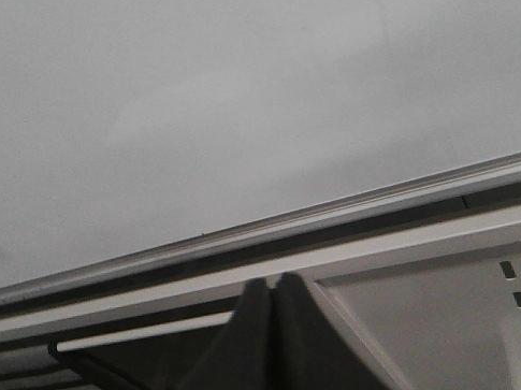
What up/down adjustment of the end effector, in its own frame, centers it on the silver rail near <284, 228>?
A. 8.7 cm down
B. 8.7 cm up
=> A
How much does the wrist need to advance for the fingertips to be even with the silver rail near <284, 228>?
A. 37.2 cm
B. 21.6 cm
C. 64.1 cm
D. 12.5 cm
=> B
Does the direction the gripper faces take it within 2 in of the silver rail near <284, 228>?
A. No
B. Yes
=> A
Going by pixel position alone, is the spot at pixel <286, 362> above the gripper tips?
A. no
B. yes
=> A
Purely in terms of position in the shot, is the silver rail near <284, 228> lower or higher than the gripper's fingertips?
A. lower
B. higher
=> B
